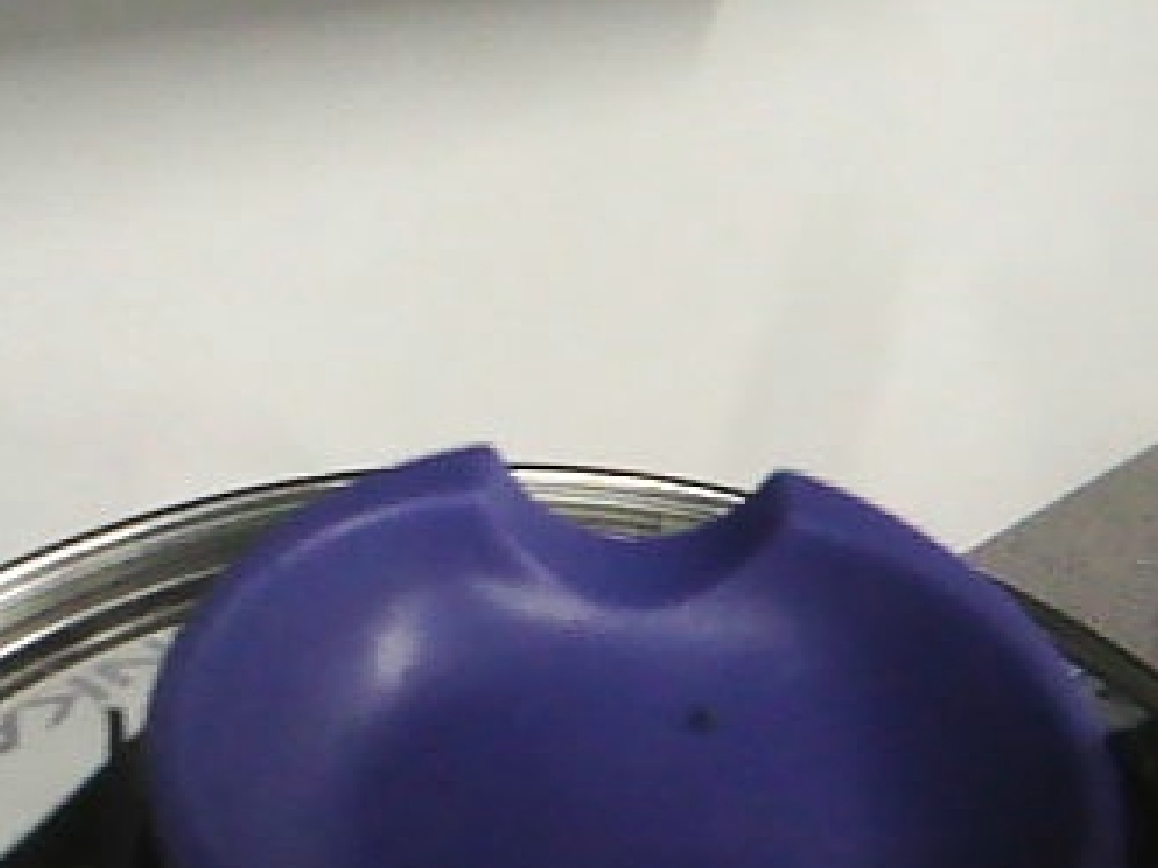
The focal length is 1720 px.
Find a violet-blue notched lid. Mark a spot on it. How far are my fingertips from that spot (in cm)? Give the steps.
Where the fingertips would meet: pixel (657, 837), depth ≈ 11.6 cm
Violet-blue notched lid: pixel (680, 862), depth ≈ 11.1 cm
Ahead = object depth − fingertip depth = 11.1 − 11.6 = -0.5 cm
Right of the fingertips ≈ 0.2 cm
Down from the fingertips ≈ 0.0 cm
Total distance = √(ahead² + right² + down²) = √((-0.5)² + 0.2² + 0.0²) = 0.5 cm
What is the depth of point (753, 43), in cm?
48.5
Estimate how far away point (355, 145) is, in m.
0.393
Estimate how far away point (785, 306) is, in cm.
54.0
